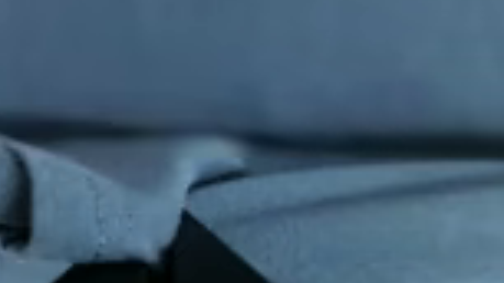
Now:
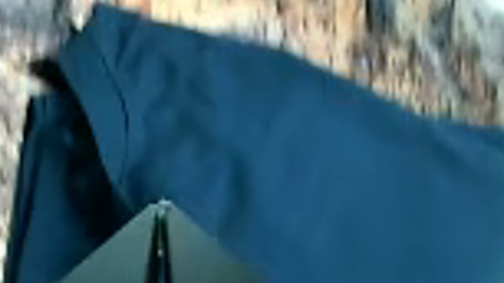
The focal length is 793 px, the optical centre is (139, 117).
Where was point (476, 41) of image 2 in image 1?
out of view
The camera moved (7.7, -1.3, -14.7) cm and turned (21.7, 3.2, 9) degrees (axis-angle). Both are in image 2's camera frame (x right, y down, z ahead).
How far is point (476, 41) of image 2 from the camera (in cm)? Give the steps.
In image 1: out of view, so can't triangulate
Depth ≈ 50.3 cm
